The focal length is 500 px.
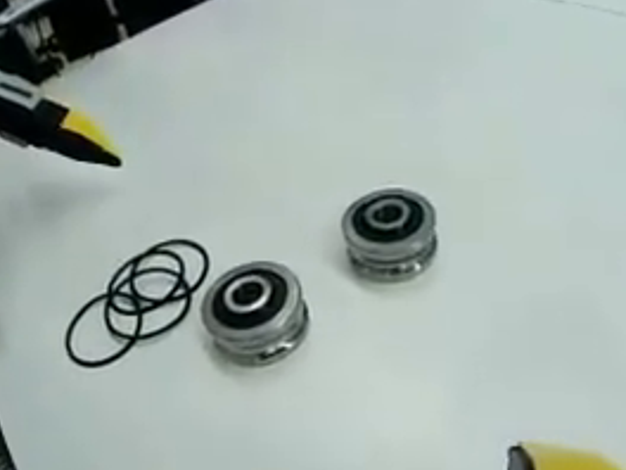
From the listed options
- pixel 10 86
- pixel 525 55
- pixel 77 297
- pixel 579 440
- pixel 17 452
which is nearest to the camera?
pixel 579 440

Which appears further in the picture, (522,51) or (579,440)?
(522,51)

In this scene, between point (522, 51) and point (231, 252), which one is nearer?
point (231, 252)

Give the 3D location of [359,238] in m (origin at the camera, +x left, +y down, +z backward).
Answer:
(-0.019, 0.002, -0.210)

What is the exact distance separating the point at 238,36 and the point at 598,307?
1.506 ft

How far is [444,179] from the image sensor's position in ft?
0.838

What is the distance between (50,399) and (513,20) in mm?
456

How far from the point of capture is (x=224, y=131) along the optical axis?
1.141 ft

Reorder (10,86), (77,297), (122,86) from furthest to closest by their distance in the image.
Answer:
(122,86)
(10,86)
(77,297)

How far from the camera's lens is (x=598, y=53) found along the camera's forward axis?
33.0 centimetres

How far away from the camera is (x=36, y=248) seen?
0.288 metres

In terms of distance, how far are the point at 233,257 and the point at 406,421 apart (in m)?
0.121

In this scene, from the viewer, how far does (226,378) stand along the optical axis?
0.190 meters

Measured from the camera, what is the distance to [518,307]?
7.35 inches

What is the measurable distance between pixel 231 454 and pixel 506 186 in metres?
0.179

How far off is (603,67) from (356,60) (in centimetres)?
20.0

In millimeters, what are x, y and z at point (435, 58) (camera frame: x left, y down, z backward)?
(-99, -136, -369)

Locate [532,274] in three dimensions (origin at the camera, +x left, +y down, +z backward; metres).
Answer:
(-0.093, 0.017, -0.197)

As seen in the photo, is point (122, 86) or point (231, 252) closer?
point (231, 252)

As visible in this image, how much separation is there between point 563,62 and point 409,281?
0.782 feet

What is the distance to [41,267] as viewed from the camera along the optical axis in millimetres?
271

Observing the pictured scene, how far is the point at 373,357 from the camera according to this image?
0.185 meters

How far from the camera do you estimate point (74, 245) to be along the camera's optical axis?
28.2 cm
